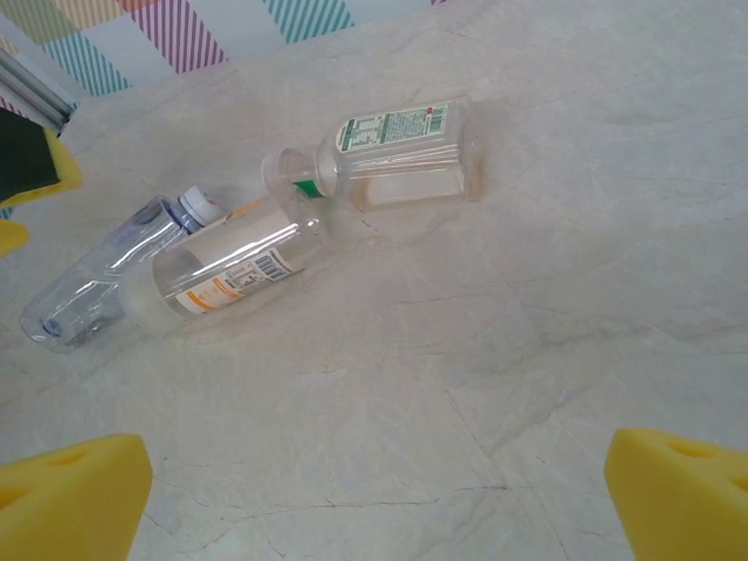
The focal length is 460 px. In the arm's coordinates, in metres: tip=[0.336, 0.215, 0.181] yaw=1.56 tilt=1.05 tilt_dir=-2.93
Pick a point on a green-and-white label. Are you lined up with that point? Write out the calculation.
Green-and-white label: pixel (362, 133)
Spot straight below the gripper: (497, 518)
Error right in the picture ≈ -0.045 m
Error up in the picture ≈ 0.227 m
Picture right, in the arm's axes = (cos(yaw), sin(yaw)) = (cos(1.56), sin(1.56)) = (0.011, 1.000)
Picture up, in the arm's axes = (-sin(yaw), cos(yaw)) = (-1.000, 0.011)
Move = error right × picture right + error up × picture up = -0.045 × (0.011, 1.000) + 0.227 × (-1.000, 0.011) = (-0.227, -0.043) m
Goal = tip + move = (0.336, 0.215) + (-0.227, -0.043) = (0.109, 0.172) m
Distance to move = √((-0.227)² + (-0.043)²) = 0.231 m
Lined up (within 0.02 m)? 0.231 ≥ 0.02, so no
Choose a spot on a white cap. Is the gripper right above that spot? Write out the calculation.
White cap: pixel (201, 207)
Spot straight below the gripper: (497, 518)
Error right in the picture ≈ -0.199 m
Error up in the picture ≈ 0.232 m
Picture right, in the arm's axes = (cos(yaw), sin(yaw)) = (cos(1.56), sin(1.56)) = (0.011, 1.000)
Picture up, in the arm's axes = (-sin(yaw), cos(yaw)) = (-1.000, 0.011)
Move = error right × picture right + error up × picture up = -0.199 × (0.011, 1.000) + 0.232 × (-1.000, 0.011) = (-0.234, -0.196) m
Goal = tip + move = (0.336, 0.215) + (-0.234, -0.196) = (0.102, 0.019) m
Distance to move = √((-0.234)² + (-0.196)²) = 0.305 m
Lined up (within 0.02 m)? 0.305 ≥ 0.02, so no
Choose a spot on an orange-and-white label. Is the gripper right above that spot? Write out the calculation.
Orange-and-white label: pixel (265, 268)
Spot straight below the gripper: (497, 518)
Error right in the picture ≈ -0.128 m
Error up in the picture ≈ 0.155 m
Picture right, in the arm's axes = (cos(yaw), sin(yaw)) = (cos(1.56), sin(1.56)) = (0.011, 1.000)
Picture up, in the arm's axes = (-sin(yaw), cos(yaw)) = (-1.000, 0.011)
Move = error right × picture right + error up × picture up = -0.128 × (0.011, 1.000) + 0.155 × (-1.000, 0.011) = (-0.156, -0.126) m
Goal = tip + move = (0.336, 0.215) + (-0.156, -0.126) = (0.180, 0.089) m
Distance to move = √((-0.156)² + (-0.126)²) = 0.201 m
Lined up (within 0.02 m)? 0.201 ≥ 0.02, so no
